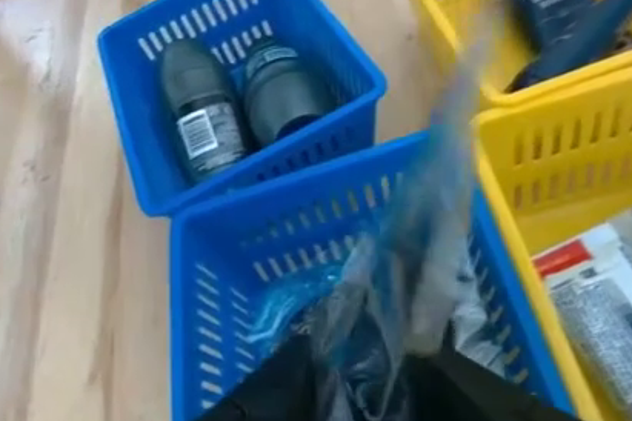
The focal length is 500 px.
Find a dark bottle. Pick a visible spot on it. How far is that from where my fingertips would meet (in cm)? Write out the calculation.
Where the fingertips would meet: at (360, 352), depth: about 10.9 cm
Dark bottle: at (200, 94), depth: about 25.5 cm
Forward = object depth - fingertip depth = 25.5 - 10.9 = 14.6 cm
Right of the fingertips: about -6.7 cm
Down from the fingertips: about -10.7 cm
Straight-line distance = sqrt(forward^2 + right^2 + down^2) = sqrt(14.6^2 + (-6.7)^2 + (-10.7)^2) = 19.3 cm
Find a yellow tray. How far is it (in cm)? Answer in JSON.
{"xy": [592, 148], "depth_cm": 19.0}
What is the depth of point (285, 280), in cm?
22.8
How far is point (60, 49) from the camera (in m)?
0.400
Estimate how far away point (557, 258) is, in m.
0.190
